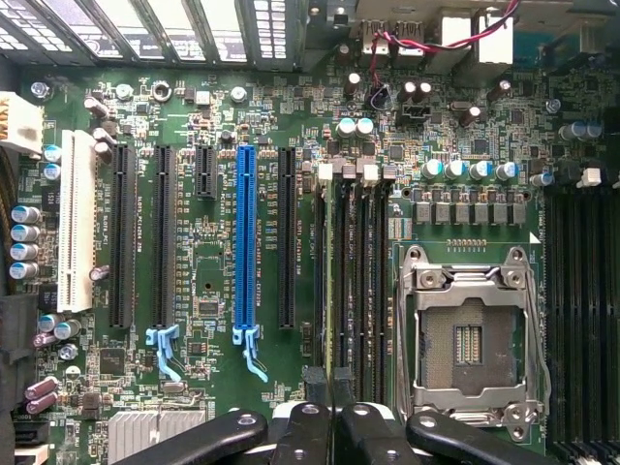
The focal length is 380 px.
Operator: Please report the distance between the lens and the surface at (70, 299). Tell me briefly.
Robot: Its depth is about 7.0 inches.
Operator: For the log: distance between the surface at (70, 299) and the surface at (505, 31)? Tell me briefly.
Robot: I'd say 9.5 inches.
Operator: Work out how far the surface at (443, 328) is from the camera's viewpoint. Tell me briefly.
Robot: The camera is 7.8 inches from the surface at (443, 328).
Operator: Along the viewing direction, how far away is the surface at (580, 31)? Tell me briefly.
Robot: The camera is 7.4 inches from the surface at (580, 31).
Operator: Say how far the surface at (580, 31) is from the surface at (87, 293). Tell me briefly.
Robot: Somewhere around 10.9 inches.
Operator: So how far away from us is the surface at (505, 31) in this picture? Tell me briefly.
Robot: Estimated at 7.0 inches.
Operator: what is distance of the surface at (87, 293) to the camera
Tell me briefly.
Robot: It's 7.3 inches away.
